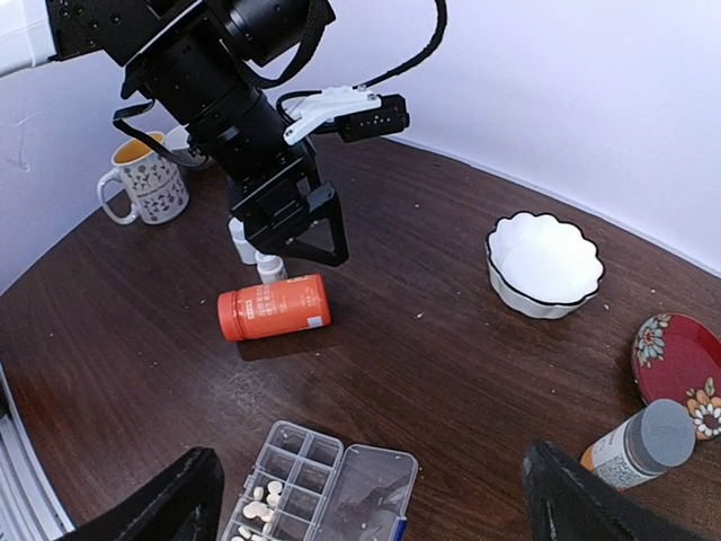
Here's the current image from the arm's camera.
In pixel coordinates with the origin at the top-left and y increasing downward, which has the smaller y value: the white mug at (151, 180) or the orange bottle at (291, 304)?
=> the white mug
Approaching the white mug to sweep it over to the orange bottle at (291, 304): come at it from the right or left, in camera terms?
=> left
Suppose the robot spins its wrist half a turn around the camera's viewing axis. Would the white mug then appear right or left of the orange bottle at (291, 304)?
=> right
